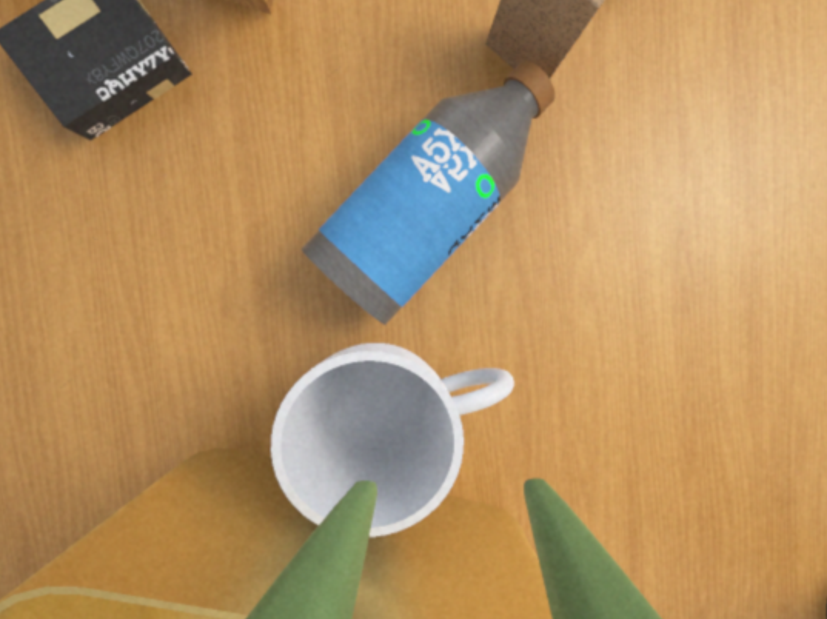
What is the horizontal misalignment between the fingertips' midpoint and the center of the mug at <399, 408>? 0.03 meters.
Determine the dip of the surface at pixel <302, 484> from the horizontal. 89°.
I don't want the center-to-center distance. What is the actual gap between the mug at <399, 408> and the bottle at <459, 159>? 0.01 meters.
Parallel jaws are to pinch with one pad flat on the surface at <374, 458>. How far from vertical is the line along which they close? 80°.
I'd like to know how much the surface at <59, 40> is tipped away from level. 0°.
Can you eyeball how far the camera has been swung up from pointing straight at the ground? 2°.
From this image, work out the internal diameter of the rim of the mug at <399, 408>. 0.08 meters.
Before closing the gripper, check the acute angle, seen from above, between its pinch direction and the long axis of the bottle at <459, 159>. 46°.
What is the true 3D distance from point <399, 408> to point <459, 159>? 0.17 meters.
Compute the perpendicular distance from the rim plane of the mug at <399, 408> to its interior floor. 0.10 meters.
